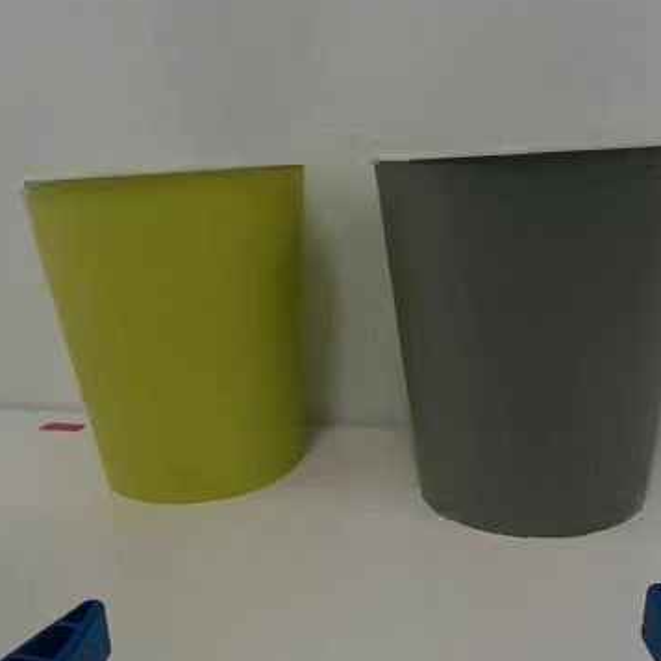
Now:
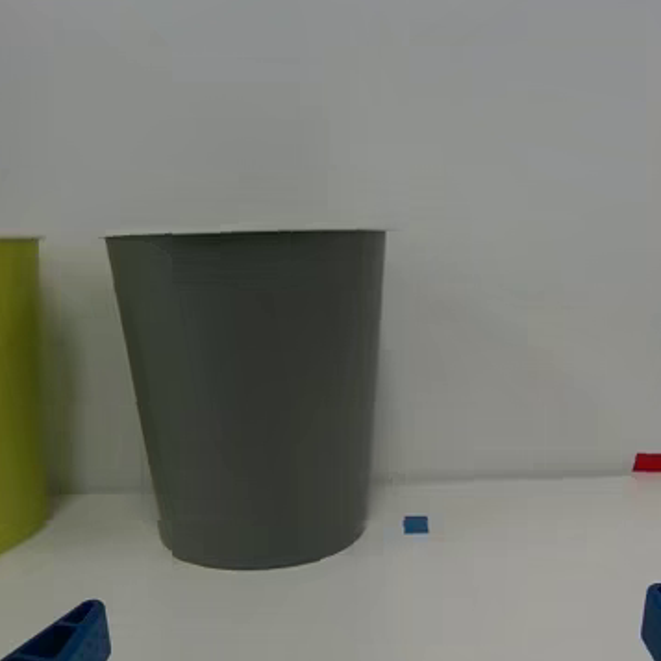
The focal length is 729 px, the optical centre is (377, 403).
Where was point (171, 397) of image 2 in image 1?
[437, 341]
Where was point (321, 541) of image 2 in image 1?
[596, 511]
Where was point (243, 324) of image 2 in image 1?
[525, 262]
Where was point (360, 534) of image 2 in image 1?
[642, 505]
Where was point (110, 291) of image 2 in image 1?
[373, 219]
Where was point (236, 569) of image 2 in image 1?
[498, 532]
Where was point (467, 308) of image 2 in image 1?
out of view
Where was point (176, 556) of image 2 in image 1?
[434, 509]
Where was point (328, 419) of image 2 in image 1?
[617, 373]
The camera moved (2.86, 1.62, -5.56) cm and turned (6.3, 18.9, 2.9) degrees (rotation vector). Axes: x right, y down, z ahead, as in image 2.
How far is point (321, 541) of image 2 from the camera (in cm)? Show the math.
In image 1: (596, 511)
Lens distortion: small
Corrected for the turn = (596, 511) rotated by (-6.3, -18.9, -2.9) degrees = (358, 584)
Disparity in y = 584 − 541 = 43 px
Pixels from centre = 584 − 403 = 181 px
Depth = (focal length × move down − pixels from centre × move ahead) ÷ disparity = (729 × 1.62 − 181 × (-5.56)) ÷ 43 = (1180.98 − (-1006.36)) ÷ 43 = 2187.34 ÷ 43 = 50.9 cm
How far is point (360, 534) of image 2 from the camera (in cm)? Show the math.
In image 1: (642, 505)
Lens distortion: small
Corrected for the turn = (642, 505) rotated by (-6.3, -18.9, -2.9) degrees = (400, 573)
Disparity in x = 400 − 360 = 40 px
Pixels from centre = 400 − 377 = 23 px
Depth = (focal length × move right − pixels from centre × move ahead) ÷ disparity = (729 × 2.86 − 23 × (-5.56)) ÷ 40 = (2084.94 − (-127.88)) ÷ 40 = 2212.82 ÷ 40 = 55.3 cm
